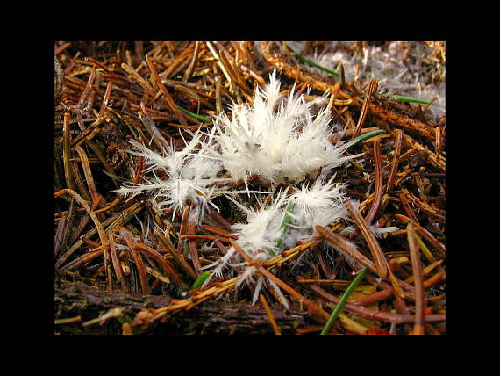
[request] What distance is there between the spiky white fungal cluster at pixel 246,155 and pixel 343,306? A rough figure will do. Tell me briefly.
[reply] approx 38 mm
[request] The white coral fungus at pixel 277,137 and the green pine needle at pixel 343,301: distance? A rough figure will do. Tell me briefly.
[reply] 39 mm
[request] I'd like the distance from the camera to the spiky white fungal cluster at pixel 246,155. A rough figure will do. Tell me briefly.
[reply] Maybe 94 mm.
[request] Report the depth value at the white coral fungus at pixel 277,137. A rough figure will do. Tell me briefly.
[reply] Approximately 96 mm.
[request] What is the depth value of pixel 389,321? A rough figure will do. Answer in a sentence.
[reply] It's about 79 mm away.
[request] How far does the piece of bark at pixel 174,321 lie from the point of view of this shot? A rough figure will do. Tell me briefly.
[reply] 80 mm or so.
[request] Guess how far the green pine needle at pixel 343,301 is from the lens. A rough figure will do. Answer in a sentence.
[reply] That's 81 mm.
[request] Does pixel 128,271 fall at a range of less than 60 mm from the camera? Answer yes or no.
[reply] no
